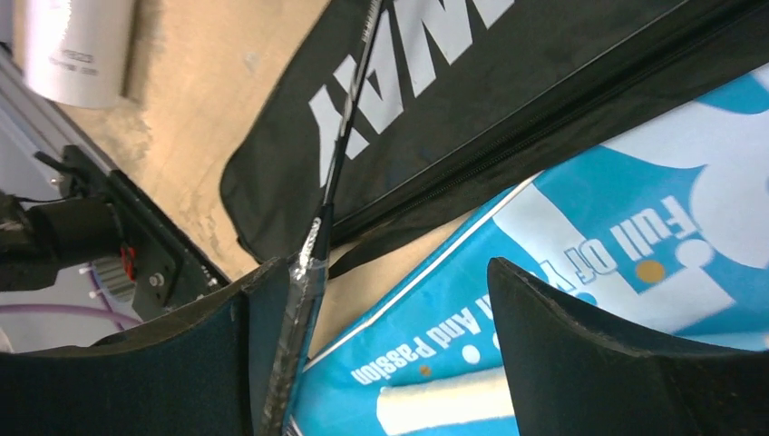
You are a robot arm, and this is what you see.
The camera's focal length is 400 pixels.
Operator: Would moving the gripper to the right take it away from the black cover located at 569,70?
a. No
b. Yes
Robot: a
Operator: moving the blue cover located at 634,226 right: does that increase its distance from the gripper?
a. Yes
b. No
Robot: a
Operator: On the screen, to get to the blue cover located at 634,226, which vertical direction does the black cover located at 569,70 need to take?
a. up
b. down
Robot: b
